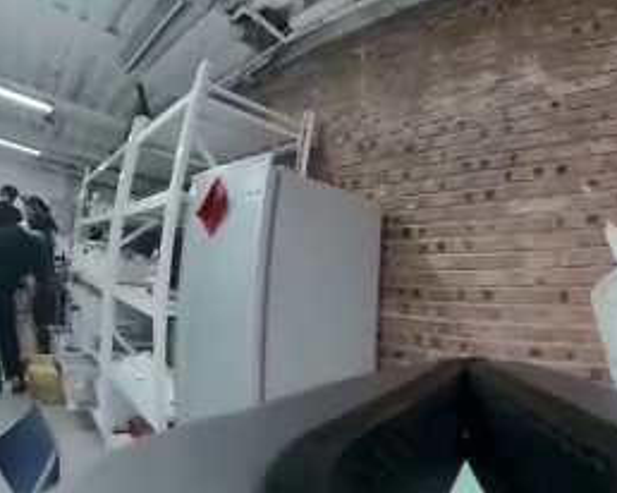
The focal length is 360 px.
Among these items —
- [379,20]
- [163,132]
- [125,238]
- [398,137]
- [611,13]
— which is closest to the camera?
[611,13]

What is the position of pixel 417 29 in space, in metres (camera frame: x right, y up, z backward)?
(0.442, 1.009, -1.446)

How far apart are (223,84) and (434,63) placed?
68.56 inches

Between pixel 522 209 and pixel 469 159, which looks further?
pixel 469 159

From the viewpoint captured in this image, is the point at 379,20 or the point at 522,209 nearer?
the point at 522,209

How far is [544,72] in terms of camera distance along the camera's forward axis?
965mm

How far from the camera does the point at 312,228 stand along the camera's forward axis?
1.17 meters

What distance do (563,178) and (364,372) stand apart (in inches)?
38.00

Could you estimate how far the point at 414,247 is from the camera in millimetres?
1334

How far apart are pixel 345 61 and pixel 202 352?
1.52 metres

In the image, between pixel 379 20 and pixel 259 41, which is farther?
pixel 259 41

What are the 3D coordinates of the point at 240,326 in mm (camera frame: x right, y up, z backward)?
(-191, -219, -1062)

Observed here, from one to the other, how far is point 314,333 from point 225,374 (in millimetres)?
284

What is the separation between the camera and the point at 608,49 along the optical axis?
2.559 ft

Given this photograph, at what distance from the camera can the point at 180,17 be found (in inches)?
81.17

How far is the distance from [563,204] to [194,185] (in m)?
1.28

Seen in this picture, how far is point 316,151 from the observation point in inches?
73.40

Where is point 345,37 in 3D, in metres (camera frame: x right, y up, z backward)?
(0.138, 1.159, -1.845)

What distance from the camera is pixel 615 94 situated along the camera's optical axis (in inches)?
30.27

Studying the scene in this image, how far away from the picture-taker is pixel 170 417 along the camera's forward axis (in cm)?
141.3

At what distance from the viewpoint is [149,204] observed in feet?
5.47

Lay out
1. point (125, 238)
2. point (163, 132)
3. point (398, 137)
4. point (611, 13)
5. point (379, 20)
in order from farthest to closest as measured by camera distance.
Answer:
1. point (125, 238)
2. point (163, 132)
3. point (379, 20)
4. point (398, 137)
5. point (611, 13)

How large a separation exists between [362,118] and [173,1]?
136.3 cm
